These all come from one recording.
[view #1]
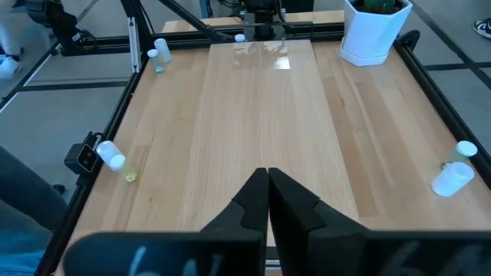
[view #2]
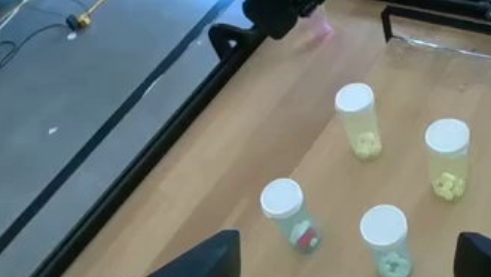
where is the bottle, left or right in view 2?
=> Right.
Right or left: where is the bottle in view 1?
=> Left.
